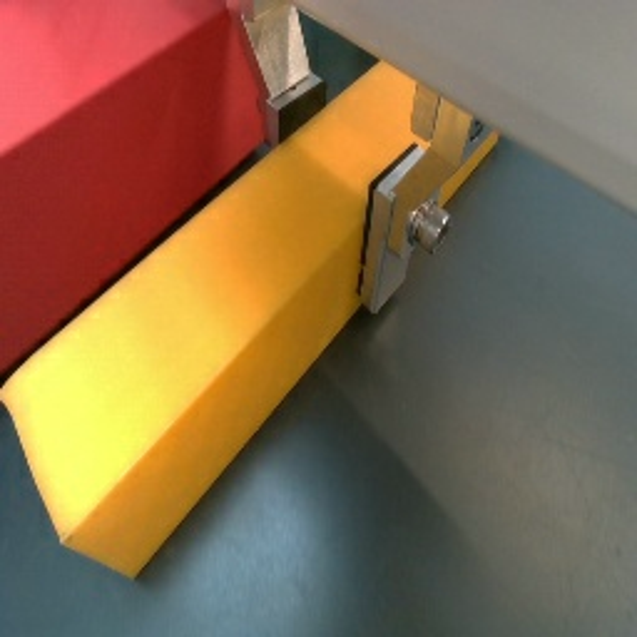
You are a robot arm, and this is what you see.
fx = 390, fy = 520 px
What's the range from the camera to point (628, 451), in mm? Roughly 123 millimetres from the viewpoint.
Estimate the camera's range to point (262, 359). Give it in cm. Around 10.4 centimetres.
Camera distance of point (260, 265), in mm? About 105 millimetres from the camera.
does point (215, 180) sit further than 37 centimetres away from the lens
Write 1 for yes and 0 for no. 0
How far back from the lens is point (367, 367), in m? Estimated at 0.137 metres.
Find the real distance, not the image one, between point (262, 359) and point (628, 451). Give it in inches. Roughly 4.6 inches in a straight line.
